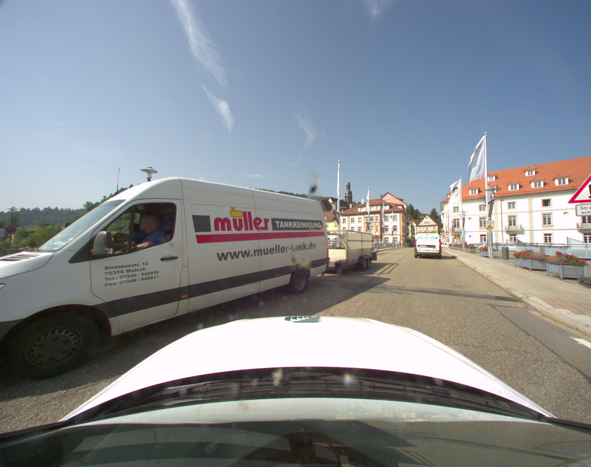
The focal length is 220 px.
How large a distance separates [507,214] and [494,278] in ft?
167

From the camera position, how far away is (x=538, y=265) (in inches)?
357

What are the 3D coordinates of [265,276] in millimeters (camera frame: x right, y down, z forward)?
(-748, 974, 4914)

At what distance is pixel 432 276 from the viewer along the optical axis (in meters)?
8.27

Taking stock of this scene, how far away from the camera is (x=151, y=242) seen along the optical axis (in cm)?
355

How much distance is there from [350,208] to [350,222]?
7.01 m

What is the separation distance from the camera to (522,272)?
834cm

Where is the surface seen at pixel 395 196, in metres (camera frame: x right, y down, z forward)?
(31.94, -11.76, 74.12)

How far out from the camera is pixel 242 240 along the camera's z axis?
14.7 feet

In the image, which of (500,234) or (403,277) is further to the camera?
(500,234)

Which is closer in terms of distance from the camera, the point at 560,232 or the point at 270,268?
the point at 270,268

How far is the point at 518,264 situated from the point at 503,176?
5326cm

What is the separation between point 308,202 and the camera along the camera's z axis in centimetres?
659

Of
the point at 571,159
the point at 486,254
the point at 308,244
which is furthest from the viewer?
the point at 571,159

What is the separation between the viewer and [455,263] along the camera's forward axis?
1291cm

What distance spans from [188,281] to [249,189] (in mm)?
2307

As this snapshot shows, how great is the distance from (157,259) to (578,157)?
2787 inches

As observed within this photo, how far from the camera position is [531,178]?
4458 centimetres

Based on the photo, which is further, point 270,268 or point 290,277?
point 290,277

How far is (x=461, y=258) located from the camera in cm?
1502

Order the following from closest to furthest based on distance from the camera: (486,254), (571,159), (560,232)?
1. (486,254)
2. (560,232)
3. (571,159)

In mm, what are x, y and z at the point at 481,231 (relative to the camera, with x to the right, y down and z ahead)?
(38288, -232, 46549)

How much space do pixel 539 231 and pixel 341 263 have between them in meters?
53.9
